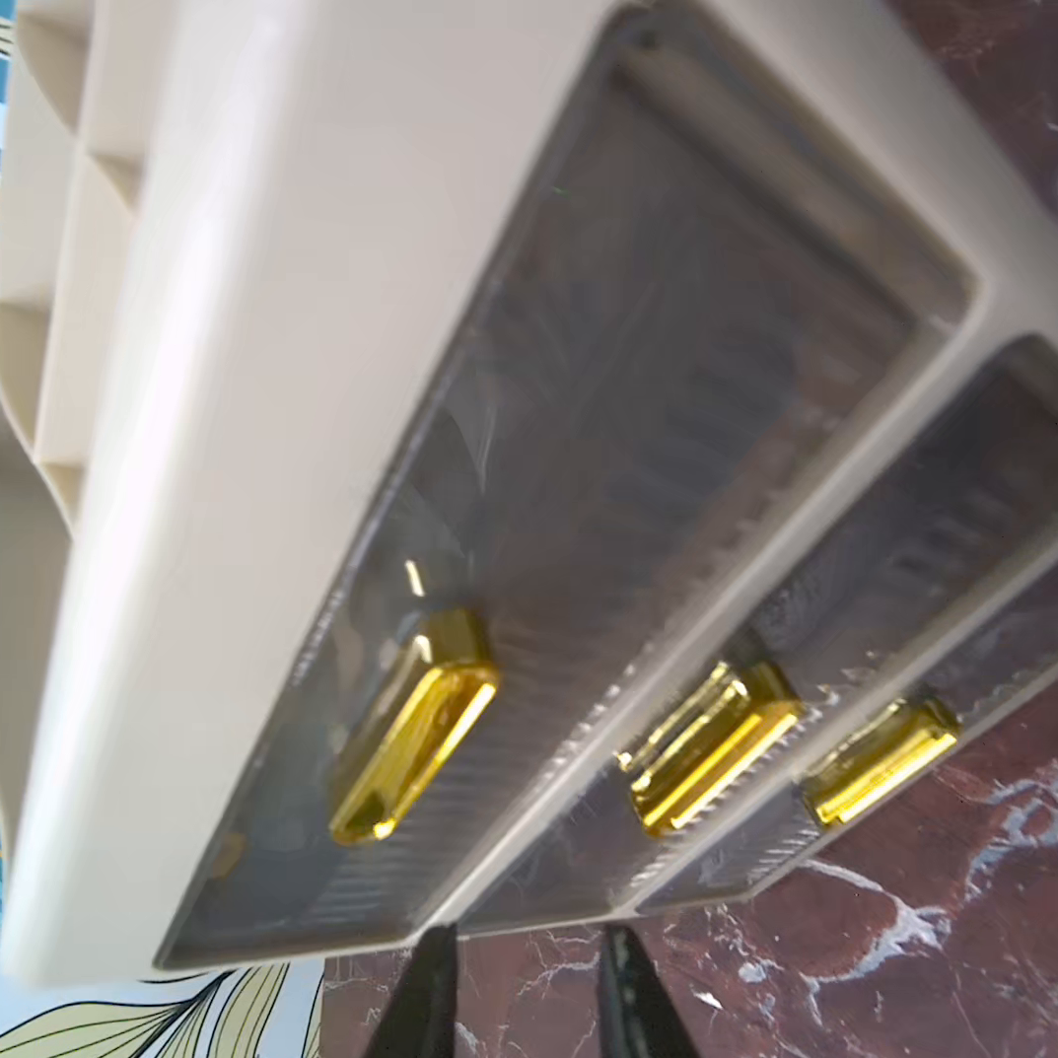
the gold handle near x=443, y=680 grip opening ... 14 millimeters
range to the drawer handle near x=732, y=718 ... 143 millimeters
